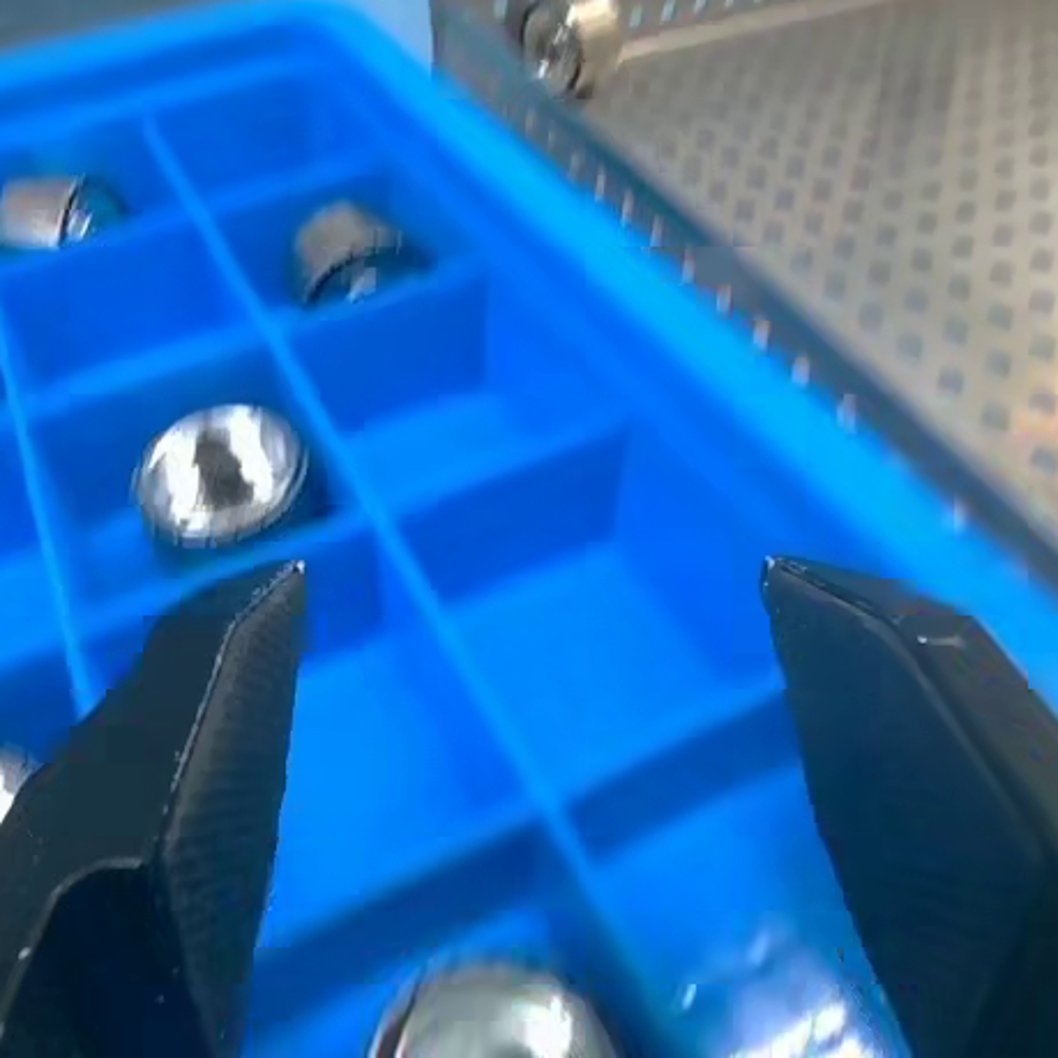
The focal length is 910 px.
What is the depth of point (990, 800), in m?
0.064
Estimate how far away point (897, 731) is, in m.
0.074
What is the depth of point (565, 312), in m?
0.176
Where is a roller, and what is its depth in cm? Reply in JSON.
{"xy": [485, 1017], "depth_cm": 10.7}
